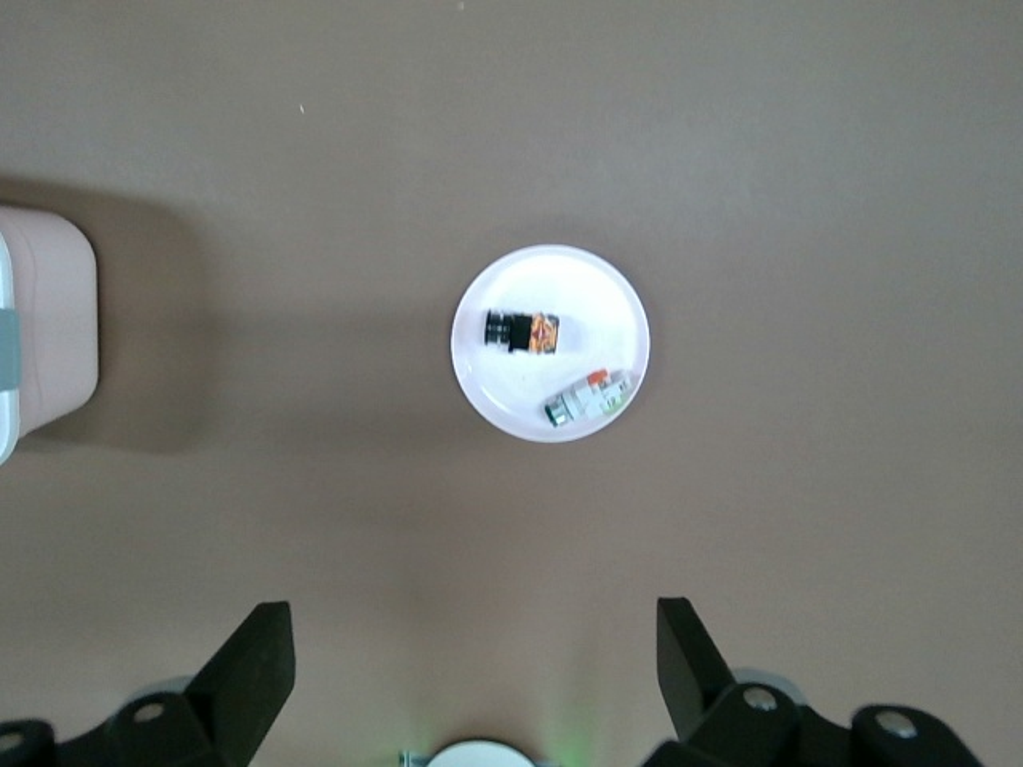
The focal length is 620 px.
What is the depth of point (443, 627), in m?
0.672
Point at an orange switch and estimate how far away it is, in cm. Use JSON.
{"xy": [520, 333], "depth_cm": 56.3}
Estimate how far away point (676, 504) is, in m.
0.622
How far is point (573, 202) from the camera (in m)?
0.561
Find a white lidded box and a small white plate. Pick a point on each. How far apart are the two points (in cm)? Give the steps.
White lidded box: at (40, 328), depth ≈ 51.7 cm
Small white plate: at (600, 304), depth ≈ 57.6 cm
Difference across the image ≈ 48.0 cm
Depth difference = 57.6 − 51.7 = 5.9 cm
Total distance = √(difference across the image² + depth difference²) = √(48.0² + 5.9²) = 48.4 cm
